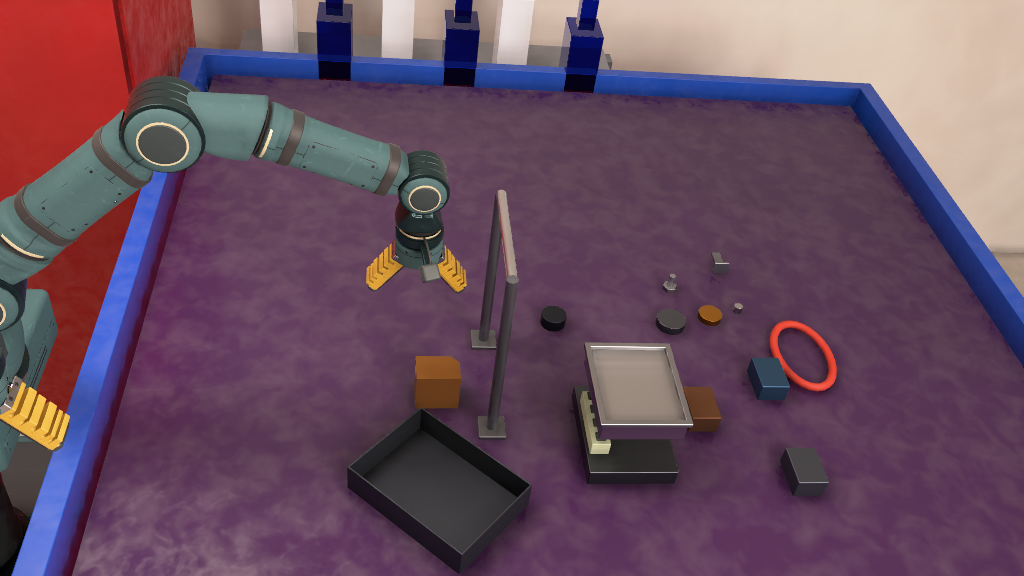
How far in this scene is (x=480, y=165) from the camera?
2.102 m

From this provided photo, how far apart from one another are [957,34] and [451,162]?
1862mm

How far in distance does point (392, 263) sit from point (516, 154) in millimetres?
809

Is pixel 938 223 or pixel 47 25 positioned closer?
pixel 47 25

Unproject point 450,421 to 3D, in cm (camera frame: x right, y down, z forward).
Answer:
(-9.9, 21.5, 155.0)

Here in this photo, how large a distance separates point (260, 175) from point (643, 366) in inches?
37.00

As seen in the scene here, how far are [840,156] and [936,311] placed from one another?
539mm

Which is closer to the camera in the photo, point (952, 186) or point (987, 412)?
point (987, 412)

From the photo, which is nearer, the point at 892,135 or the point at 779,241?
the point at 779,241

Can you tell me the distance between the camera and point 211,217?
187.1 centimetres

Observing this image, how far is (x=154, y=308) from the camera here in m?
1.669

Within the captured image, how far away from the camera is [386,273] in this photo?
1.415m

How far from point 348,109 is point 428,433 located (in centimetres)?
97.5

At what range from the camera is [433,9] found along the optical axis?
2.815 m

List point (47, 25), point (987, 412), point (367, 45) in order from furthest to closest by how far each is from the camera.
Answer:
point (367, 45), point (47, 25), point (987, 412)

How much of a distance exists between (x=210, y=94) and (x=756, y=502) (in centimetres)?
99.2

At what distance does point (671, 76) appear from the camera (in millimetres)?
2416

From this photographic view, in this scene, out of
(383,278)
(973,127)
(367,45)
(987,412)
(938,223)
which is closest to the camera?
(383,278)

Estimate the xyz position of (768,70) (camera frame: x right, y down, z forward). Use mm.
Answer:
(812, -688, 3050)

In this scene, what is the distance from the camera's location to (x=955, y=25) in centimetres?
300.2

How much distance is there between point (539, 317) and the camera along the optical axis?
1.757 meters

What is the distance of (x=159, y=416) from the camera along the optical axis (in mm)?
1495

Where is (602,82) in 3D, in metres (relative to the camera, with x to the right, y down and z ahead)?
(0.225, -0.511, 2.398)
